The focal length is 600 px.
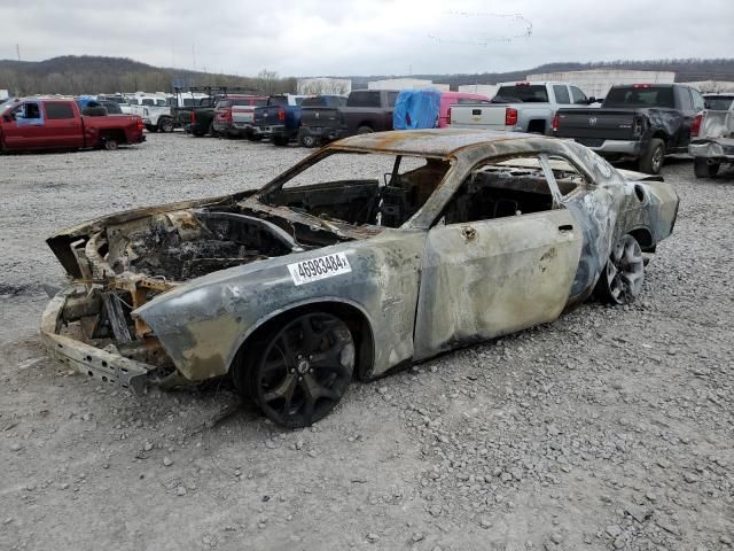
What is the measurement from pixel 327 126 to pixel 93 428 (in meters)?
14.4

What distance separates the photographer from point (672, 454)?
3.02m

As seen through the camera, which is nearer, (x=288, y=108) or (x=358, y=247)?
(x=358, y=247)

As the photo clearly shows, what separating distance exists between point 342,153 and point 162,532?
2.84m

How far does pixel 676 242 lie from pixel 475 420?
483 centimetres

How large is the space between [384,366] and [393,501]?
863 mm

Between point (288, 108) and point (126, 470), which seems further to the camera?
point (288, 108)

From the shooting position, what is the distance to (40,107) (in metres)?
16.2

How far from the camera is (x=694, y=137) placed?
35.9ft

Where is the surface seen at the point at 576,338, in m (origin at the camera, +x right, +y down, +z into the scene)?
(1.53, 0.46, 4.36)

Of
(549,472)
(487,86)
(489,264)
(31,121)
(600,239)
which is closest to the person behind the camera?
(549,472)

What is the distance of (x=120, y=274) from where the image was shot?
3.16 m

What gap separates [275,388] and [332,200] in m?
2.13

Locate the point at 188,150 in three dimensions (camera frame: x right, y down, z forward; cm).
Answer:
(-517, -361, 1734)

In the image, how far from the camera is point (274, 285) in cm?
291

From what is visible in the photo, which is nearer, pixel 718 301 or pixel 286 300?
pixel 286 300

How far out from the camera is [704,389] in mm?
3639

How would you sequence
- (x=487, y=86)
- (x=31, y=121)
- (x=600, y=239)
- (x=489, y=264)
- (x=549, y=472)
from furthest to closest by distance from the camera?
(x=487, y=86) > (x=31, y=121) > (x=600, y=239) > (x=489, y=264) > (x=549, y=472)

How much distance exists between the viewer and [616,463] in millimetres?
2949

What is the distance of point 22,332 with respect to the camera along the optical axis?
437 cm

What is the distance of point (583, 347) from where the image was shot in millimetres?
4211

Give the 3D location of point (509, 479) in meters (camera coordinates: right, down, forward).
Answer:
(0.68, 0.96, 2.83)

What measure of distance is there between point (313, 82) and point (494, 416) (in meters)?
54.0
